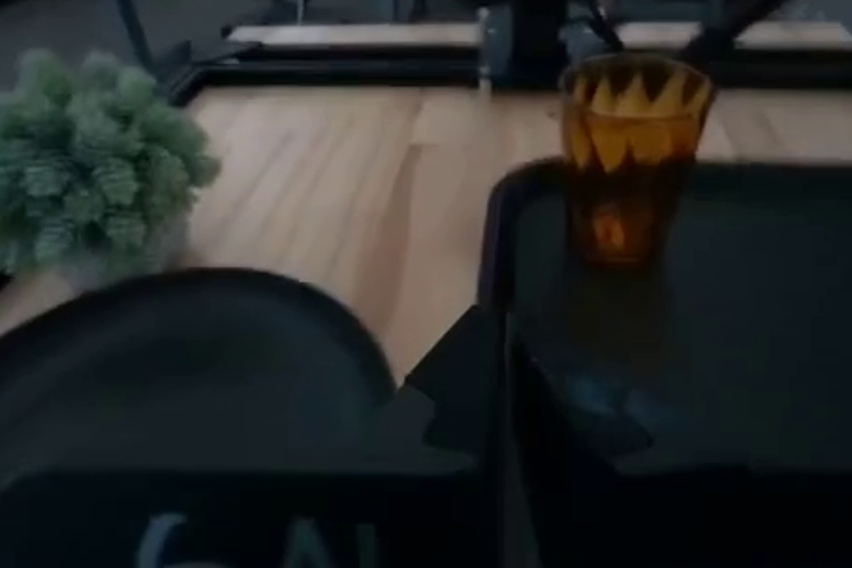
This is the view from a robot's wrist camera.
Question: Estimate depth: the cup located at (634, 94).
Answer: 38.5 cm

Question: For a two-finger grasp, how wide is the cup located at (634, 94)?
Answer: 7.4 cm

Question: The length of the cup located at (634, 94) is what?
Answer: 13.6 cm

